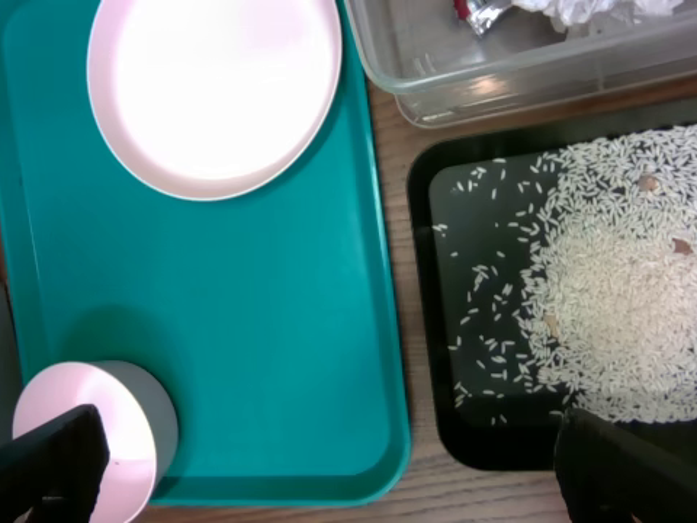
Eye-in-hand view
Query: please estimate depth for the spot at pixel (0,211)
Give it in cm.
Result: 36.3 centimeters or so.
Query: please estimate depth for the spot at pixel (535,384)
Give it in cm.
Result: 29.5 centimeters or so.
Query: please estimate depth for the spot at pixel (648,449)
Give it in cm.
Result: 7.6 centimeters or so.
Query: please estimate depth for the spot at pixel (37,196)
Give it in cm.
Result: 36.9 centimeters or so.
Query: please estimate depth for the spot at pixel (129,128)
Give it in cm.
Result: 34.4 centimeters or so.
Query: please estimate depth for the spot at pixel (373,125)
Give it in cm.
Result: 30.8 centimeters or so.
